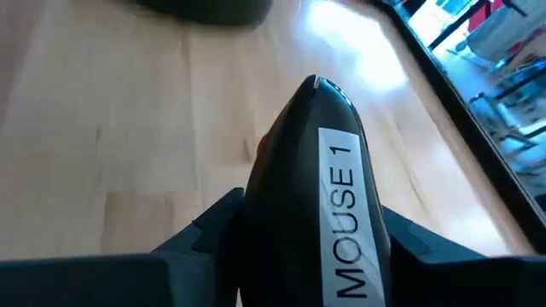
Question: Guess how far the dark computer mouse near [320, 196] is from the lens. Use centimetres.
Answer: I'd say 6.1 cm.

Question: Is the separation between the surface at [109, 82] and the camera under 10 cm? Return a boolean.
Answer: False

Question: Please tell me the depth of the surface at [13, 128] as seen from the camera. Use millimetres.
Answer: The depth is 123 mm.

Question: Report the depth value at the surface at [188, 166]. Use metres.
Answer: Close to 0.156 m.

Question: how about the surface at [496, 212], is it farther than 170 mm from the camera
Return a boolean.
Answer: True

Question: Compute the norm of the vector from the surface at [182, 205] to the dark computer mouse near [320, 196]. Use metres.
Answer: About 0.101 m.

